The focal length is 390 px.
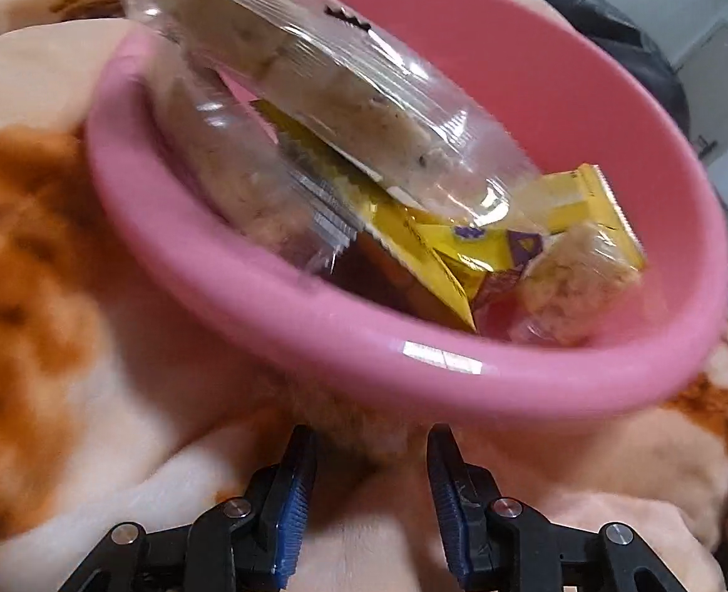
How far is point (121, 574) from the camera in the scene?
0.161 ft

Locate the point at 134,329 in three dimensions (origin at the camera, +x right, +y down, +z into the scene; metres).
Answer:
(-0.069, 0.009, 0.101)

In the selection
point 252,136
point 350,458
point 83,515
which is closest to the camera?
point 83,515

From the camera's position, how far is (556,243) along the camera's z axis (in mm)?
126

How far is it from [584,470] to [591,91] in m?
0.256

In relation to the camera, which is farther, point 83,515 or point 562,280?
point 562,280

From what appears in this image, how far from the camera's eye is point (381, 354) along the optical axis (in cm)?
7.4

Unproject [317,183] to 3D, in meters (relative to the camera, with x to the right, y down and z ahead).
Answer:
(-0.011, -0.026, 0.087)

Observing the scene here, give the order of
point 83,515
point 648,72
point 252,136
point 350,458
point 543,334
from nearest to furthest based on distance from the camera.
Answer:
1. point 83,515
2. point 252,136
3. point 350,458
4. point 543,334
5. point 648,72

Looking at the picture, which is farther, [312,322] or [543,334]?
[543,334]

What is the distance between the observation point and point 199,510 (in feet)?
0.254

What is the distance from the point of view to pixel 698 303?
11.3cm

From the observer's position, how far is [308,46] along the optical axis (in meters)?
0.070

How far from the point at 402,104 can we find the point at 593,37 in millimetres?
650

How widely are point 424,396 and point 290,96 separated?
7.2 centimetres

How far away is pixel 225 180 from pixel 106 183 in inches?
1.29

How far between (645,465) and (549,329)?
3.79 inches

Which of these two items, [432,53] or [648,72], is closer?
[432,53]

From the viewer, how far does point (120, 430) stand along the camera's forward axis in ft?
0.263

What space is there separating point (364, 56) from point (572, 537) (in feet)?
0.388

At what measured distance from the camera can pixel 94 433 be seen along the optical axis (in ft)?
0.242

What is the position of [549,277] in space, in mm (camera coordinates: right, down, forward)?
(68, -8, 130)

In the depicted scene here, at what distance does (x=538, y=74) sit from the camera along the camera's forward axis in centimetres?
24.0
